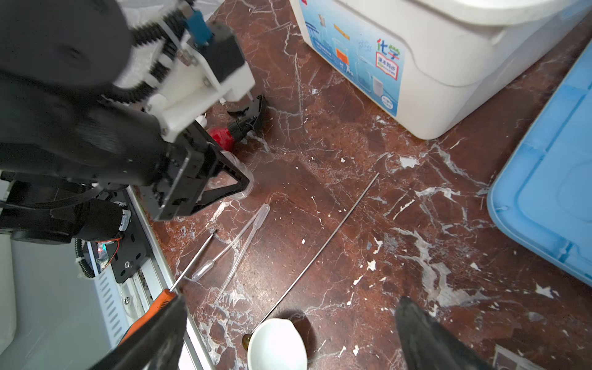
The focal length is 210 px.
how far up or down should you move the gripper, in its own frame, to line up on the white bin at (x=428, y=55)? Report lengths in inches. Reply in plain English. It's 3.9 in up.
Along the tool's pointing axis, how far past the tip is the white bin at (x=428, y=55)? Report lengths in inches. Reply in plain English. I'd say 4.3 in.
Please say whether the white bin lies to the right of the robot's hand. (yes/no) Yes.
